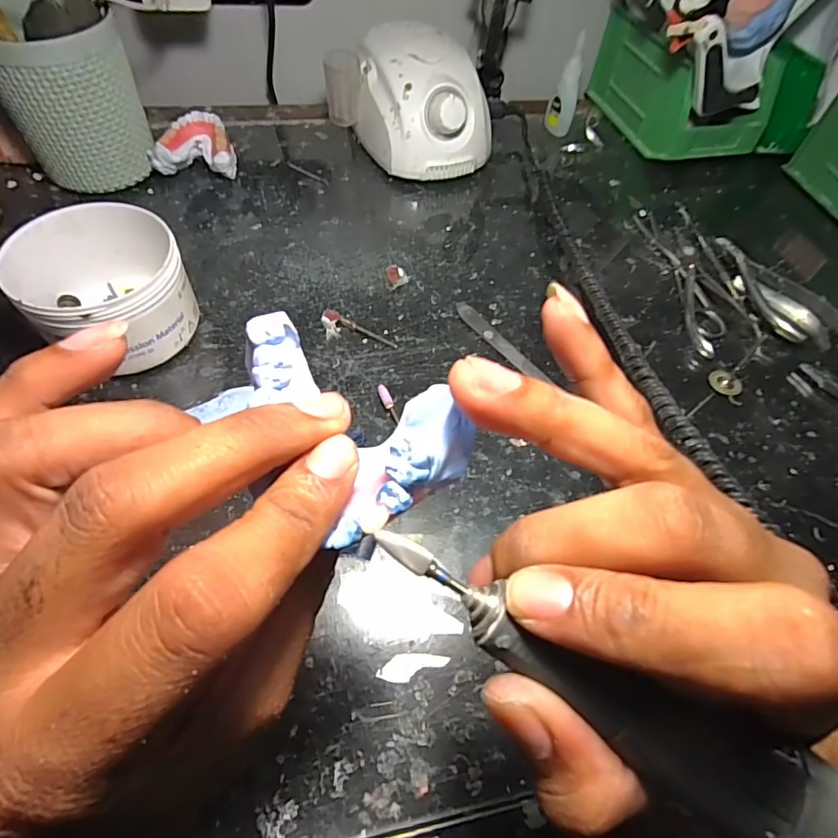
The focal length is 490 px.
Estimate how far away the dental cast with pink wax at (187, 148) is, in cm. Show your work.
Endpoints: (148, 154), (236, 154)
Actual span ≈ 7.6 cm
Span in the image = 236 - 148 = 88 px
Distance from the camera = focal length × actual span / span in the image = 490 × 7.6 / 88 = 42.3 cm
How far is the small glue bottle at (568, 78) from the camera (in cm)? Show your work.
Endpoints: (584, 30), (555, 136)
Actual span ≈ 10.9 cm
Span in the image = √((584 - 555)² + (136 - 30)²) = 110 px
Distance from the camera = focal length × actual span / span in the image = 490 × 10.9 / 110 = 48.6 cm
